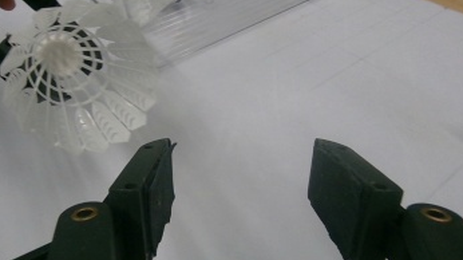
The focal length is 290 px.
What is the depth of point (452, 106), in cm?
23.4
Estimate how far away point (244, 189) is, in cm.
19.6
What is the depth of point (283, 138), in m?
0.220
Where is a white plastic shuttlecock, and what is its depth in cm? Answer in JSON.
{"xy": [78, 69], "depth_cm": 14.4}
